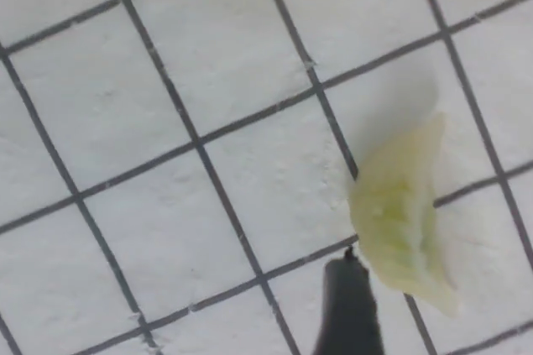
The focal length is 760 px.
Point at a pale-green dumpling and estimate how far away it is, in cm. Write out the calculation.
Position in the image: (394, 214)
Endpoints: (352, 221), (435, 215)
Apparent size = √((435 − 352)² + (221 − 215)²) = 83 px
Real size ≈ 2.5 cm
Distance from the camera = focal length × real size / apparent size = 760 × 2.5 / 83 = 22.9 cm
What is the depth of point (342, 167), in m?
0.232
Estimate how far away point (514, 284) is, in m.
0.241
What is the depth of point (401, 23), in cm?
22.5
